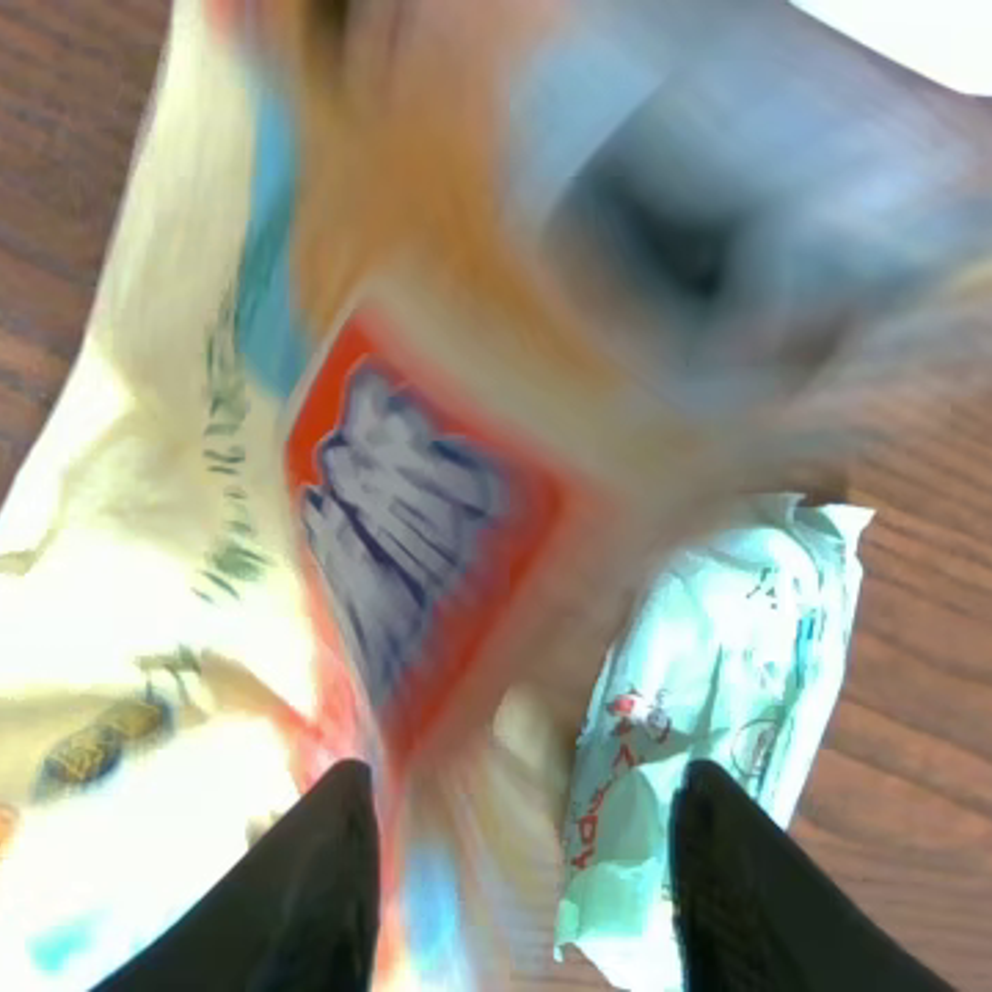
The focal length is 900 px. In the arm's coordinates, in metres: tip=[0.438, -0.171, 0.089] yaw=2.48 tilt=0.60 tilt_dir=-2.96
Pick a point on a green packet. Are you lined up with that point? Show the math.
Green packet: pixel (726, 659)
Spot straight below the gripper: (322, 658)
Gap right in the image ~ 0.077 m
Gap up in the image ~ -0.001 m
Image right, in the arm's axes = (cos(yaw), sin(yaw)) = (cos(2.48), sin(2.48)) = (-0.789, 0.614)
Image up, in the arm's axes = (-sin(yaw), cos(yaw)) = (-0.614, -0.789)
Move = gap right * image right + gap up * image up = 0.077 * (-0.789, 0.614) + (-0.001) * (-0.614, -0.789) = (-0.060, 0.048) m
New position = tip + move = (0.438, -0.171) + (-0.060, 0.048) = (0.378, -0.123) m
Distance to move = sqrt((-0.060)**2 + 0.048**2) = 0.077 m
Lined up (within 0.02 m)? 0.077 >= 0.02, so no
